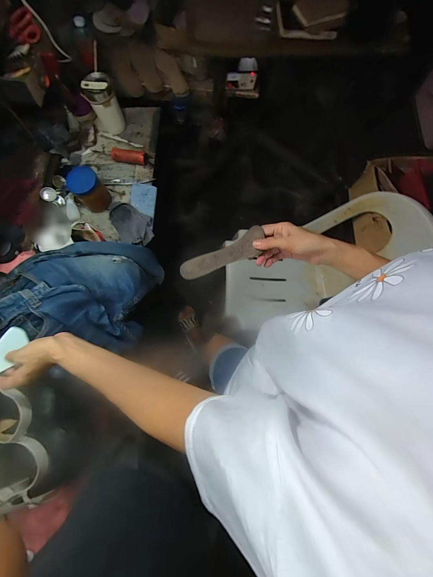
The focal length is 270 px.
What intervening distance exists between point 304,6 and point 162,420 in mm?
995

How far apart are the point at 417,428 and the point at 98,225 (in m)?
0.820

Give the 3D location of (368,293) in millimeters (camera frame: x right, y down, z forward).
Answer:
(131, 0, 251)

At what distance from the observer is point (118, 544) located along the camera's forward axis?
0.369 meters

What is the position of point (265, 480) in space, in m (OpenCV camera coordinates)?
(0.023, 0.095, 0.151)

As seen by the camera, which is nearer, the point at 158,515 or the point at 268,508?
the point at 268,508

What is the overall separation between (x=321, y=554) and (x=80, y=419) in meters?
0.530

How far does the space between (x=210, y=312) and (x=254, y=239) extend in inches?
32.70

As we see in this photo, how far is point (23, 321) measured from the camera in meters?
0.516

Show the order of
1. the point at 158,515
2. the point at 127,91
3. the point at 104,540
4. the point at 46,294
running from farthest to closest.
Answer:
the point at 127,91
the point at 46,294
the point at 158,515
the point at 104,540

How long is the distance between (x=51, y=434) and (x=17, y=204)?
610mm

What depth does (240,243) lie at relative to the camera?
46.7cm

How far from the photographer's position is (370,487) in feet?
0.348

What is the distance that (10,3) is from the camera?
0.540 metres

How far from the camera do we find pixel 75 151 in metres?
0.804

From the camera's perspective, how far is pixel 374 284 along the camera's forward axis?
256 millimetres

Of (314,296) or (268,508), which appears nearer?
(268,508)

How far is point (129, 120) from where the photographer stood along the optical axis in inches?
32.28

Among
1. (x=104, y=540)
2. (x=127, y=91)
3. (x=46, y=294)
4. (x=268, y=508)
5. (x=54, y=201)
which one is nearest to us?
(x=268, y=508)

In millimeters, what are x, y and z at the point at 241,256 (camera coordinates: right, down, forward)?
(40, -62, 467)

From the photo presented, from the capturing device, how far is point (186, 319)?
1235 mm

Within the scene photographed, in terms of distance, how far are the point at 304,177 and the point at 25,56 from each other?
4.116 ft

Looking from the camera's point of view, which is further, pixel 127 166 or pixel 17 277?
pixel 127 166
